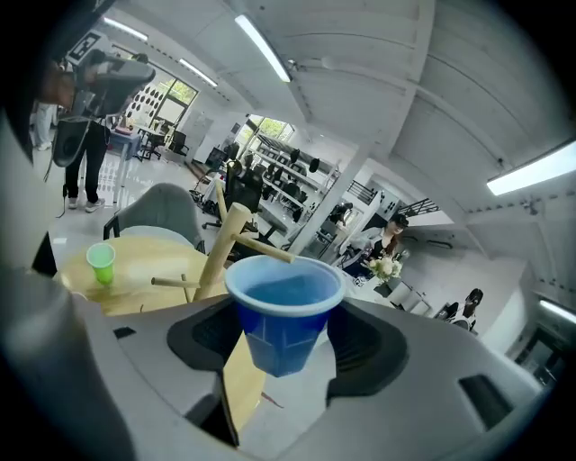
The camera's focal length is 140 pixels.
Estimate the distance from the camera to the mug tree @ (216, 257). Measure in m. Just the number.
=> 0.15
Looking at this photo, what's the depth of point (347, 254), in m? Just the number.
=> 1.38
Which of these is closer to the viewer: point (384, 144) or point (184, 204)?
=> point (184, 204)
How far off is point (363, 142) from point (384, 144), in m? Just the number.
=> 0.42
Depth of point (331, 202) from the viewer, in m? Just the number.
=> 2.59
